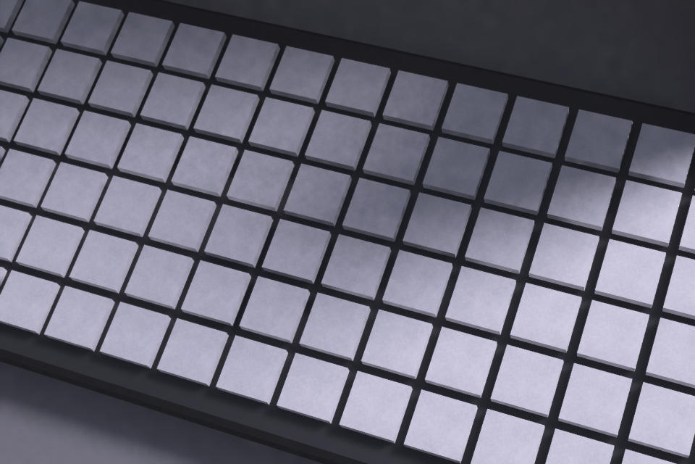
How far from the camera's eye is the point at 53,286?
37.0 cm

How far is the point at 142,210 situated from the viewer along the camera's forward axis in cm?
37.5

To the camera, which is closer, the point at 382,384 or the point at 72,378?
the point at 382,384

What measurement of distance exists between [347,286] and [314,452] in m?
0.049

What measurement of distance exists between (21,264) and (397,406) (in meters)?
0.128

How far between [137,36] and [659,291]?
186 mm

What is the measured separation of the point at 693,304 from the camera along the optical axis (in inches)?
13.17

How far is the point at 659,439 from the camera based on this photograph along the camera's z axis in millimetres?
322

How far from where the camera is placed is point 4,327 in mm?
371

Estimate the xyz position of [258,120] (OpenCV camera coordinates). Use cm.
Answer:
(-2.8, -3.5, 38.0)

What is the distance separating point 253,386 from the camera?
13.66 inches

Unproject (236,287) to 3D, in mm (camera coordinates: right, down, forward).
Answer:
(-33, 16, 360)

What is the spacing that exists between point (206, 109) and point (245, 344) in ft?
0.262

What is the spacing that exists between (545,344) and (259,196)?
9.7 cm

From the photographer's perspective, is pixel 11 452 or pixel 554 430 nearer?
pixel 554 430

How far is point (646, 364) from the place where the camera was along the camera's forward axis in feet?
1.093

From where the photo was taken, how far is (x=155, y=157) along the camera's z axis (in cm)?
38.1

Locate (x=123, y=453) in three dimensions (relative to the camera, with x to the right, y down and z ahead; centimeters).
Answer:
(-6.7, 6.6, 36.4)

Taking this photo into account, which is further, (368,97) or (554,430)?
(368,97)

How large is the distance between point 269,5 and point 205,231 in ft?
0.299

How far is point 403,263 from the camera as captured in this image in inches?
13.92
